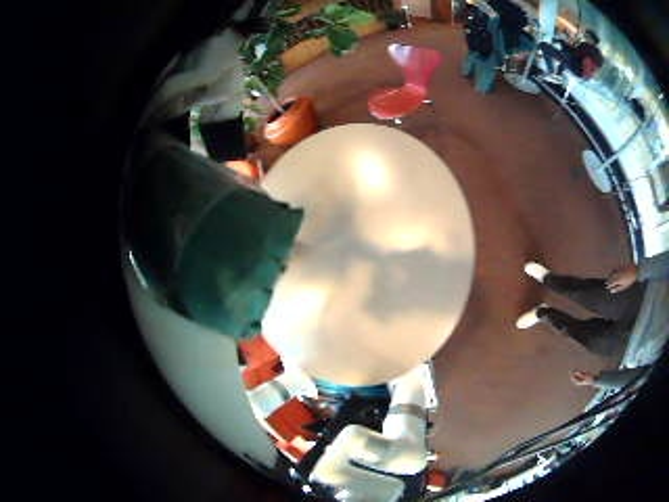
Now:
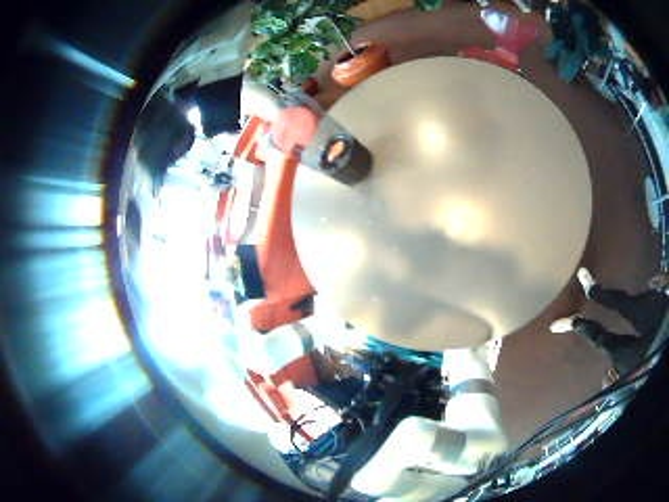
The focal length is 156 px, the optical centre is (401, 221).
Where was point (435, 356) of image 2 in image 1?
[384, 389]
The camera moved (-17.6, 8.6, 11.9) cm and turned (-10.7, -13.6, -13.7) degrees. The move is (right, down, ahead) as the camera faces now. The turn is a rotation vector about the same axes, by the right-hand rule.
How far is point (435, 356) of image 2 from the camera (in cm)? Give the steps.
Same point in image 1: (384, 389)
Lens distortion: too large to triangulate
Depth ≈ 34.6 cm
